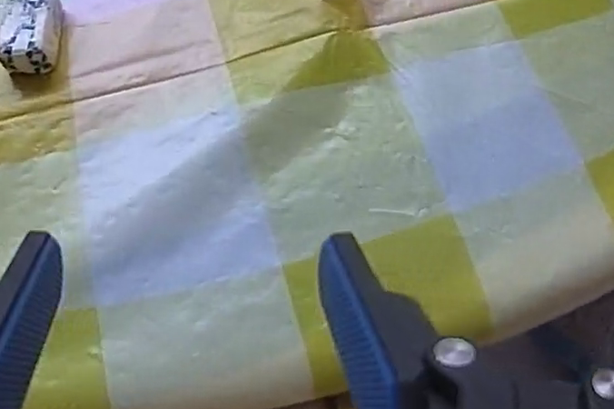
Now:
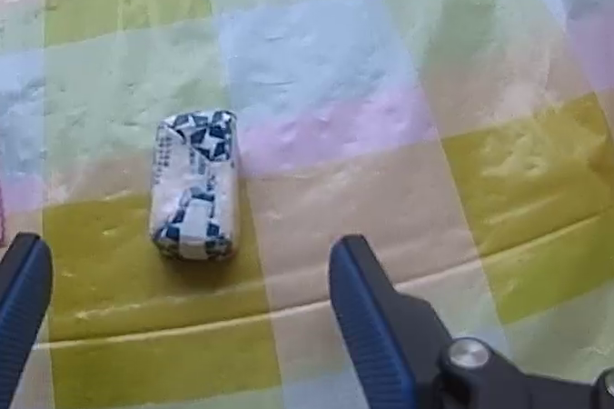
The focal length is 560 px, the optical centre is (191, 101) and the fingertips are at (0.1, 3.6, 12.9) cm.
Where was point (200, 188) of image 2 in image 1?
[27, 23]
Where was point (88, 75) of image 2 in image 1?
out of view
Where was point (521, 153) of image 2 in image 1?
out of view
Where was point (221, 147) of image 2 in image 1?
out of view
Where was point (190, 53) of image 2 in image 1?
out of view
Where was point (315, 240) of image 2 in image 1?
[107, 57]
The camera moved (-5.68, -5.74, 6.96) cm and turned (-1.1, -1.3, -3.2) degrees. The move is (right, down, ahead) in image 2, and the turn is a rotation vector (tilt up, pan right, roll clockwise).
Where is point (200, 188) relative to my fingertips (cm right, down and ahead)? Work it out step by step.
In image 1: (27, 23)
Lens distortion: small
Without the rotation = (27, 23) rotated by (1.1, 1.3, 3.2) degrees = (45, 4)
Disparity in y = 4 − 188 = -184 px
Pixels from centre = 4 − 101 = -97 px
Depth = (focal length × move down − pixels from centre × move ahead) / disparity = (560 × (-5.74) − (-97) × 6.96) / (-184) = (-3214.4 − (-675.12)) / (-184) = -2539.28 / (-184) = 13.8 cm
Right of the camera = (x − centre x) × depth / focal length = (200 − 191) × 13.8 / 560 = 0.2 cm
Down from the camera = (y − centre y) × depth / focal length = (188 − 101) × 13.8 / 560 = 2.1 cm
Offset = (right, down, depth) − fingertips = (0.2, 2.1, 13.8) − (0.1, 3.6, 12.9) = (0.1, -1.5, 0.9) cm
If I closed now, would that point be between the fingertips? maybe
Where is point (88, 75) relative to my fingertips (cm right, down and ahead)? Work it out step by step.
In image 1: out of view, so can't triangulate
Depth by eye ≈ 17.0 cm
Right of the camera = (x − centre x) × depth / focal length = (88 − 191) × 17.0 / 560 = -3.1 cm
Down from the camera = (y − centre y) × depth / focal length = (75 − 101) × 17.0 / 560 = -0.8 cm
Offset = (right, down, depth) − fingertips = (-3.1, -0.8, 17.0) − (0.1, 3.6, 12.9) = (-3.2, -4.4, 4.1) cm
If I closed now, would that point be between the fingertips? no
